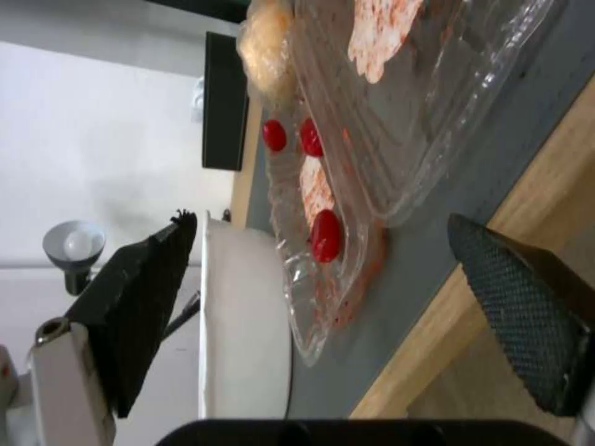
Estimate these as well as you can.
[request] What's the distance from my viewpoint to the point at (x=467, y=237)? Give it in mm. Roughly is fine.
[reply] Roughly 109 mm.
[request] Estimate the depth separation of the tray at (x=371, y=124) relative to the point at (x=447, y=21). Give it in mm. Roughly is fine.
[reply] Roughly 51 mm.
[request] closest to cam between the point at (x=175, y=116) and the point at (x=266, y=74)?
[reply] The point at (x=266, y=74).
[request] Range to the point at (x=197, y=144)? Give it in mm. Roughly is fine.
[reply] Roughly 818 mm.
[request] Does the point at (x=297, y=168) or the point at (x=191, y=131) sit farther from the camera?
[reply] The point at (x=191, y=131).
[request] If you measured straight from the tray at (x=371, y=124) to the point at (x=175, y=116) with a ruler, what would you get? Give it in mm. Roughly is fine.
[reply] Roughly 702 mm.
